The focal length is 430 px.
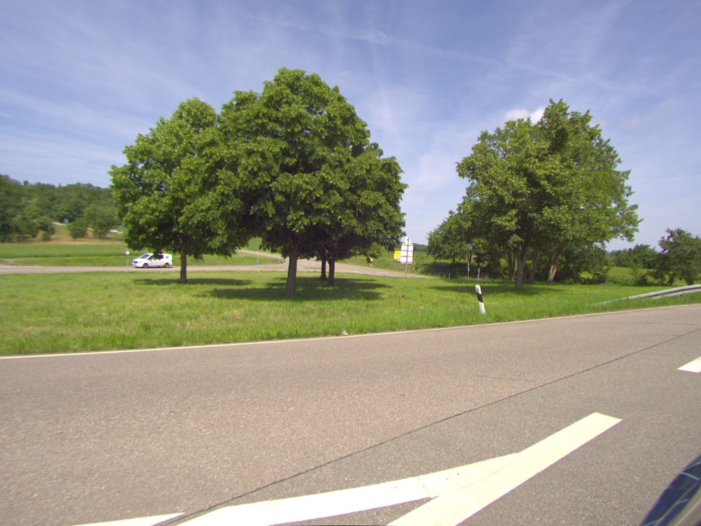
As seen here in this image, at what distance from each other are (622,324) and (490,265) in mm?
69984

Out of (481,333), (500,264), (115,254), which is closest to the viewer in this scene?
(481,333)

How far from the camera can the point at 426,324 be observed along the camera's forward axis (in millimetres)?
10592

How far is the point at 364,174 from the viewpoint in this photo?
19.7 metres

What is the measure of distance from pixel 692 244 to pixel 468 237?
1722 inches

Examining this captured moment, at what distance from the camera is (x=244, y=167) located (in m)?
16.4

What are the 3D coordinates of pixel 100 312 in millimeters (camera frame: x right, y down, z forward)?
(-8476, 1615, 14624)

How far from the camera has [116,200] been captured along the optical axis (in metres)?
31.9

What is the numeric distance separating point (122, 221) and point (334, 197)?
1831cm

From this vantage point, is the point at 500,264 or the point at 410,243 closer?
the point at 410,243

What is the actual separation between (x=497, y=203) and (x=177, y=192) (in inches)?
859

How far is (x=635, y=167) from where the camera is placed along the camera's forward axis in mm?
41703

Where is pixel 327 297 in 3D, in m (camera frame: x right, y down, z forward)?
(-1.18, 1.72, 22.25)

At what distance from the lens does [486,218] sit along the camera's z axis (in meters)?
26.3

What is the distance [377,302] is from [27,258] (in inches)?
2248

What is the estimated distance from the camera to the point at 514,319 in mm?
11938

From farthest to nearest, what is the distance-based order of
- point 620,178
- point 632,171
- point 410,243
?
1. point 410,243
2. point 632,171
3. point 620,178

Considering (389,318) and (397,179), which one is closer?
(389,318)

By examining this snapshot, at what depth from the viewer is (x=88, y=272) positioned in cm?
4423

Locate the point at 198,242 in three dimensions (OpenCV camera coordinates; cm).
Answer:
(-1147, -152, 3255)

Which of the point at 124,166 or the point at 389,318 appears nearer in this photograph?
the point at 389,318

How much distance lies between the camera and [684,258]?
186 feet

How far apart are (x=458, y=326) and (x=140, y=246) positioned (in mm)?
25588
